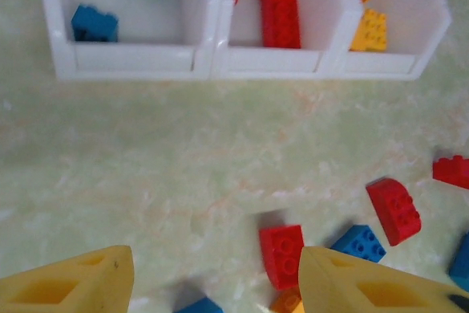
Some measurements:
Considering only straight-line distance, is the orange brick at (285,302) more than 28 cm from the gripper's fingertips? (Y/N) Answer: N
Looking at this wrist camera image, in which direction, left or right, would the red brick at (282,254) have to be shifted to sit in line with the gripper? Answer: left
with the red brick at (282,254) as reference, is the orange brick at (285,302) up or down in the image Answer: down
